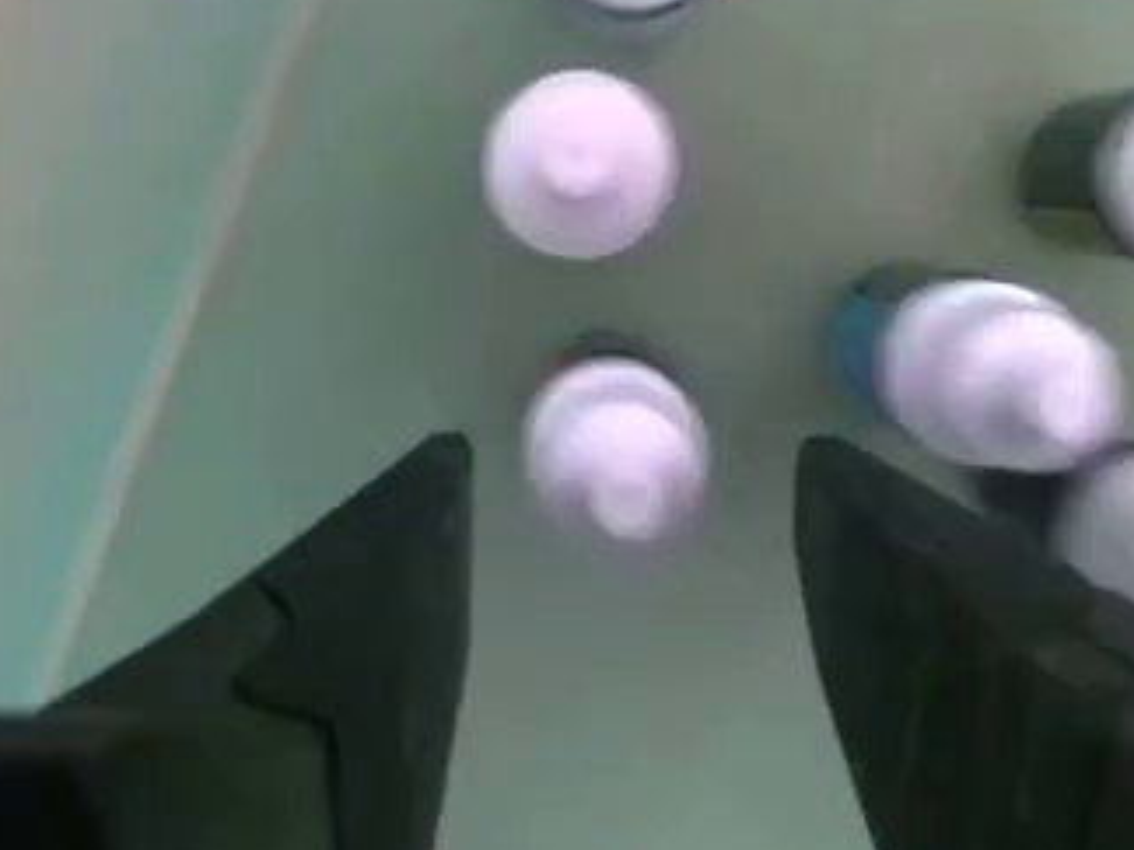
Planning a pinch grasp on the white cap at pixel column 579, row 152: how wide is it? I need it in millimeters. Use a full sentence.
The white cap at pixel column 579, row 152 is roughly 18 mm across.
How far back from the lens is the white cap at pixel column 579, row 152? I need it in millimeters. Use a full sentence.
Seen from the camera, the white cap at pixel column 579, row 152 lies at a depth of 100 mm.
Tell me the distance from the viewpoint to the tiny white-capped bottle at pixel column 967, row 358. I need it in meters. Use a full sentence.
The tiny white-capped bottle at pixel column 967, row 358 appears at a camera distance of 0.104 m.
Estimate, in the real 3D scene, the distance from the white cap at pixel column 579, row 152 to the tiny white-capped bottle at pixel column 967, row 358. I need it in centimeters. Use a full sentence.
The straight-line distance between the white cap at pixel column 579, row 152 and the tiny white-capped bottle at pixel column 967, row 358 is 4.1 cm.
